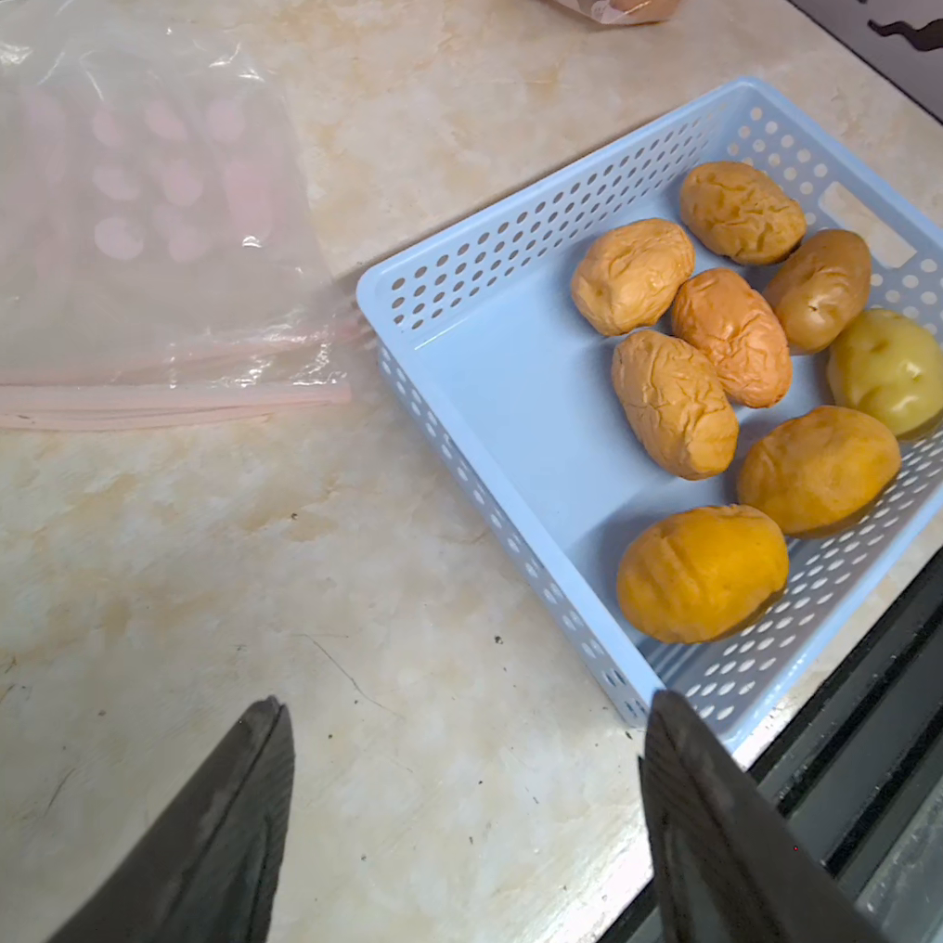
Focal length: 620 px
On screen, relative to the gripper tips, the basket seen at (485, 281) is higher.
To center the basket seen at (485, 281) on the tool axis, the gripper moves 0.018 meters to the right and 0.035 meters down.
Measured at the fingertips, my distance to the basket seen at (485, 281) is 0.317 meters.
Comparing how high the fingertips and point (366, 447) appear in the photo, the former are lower.
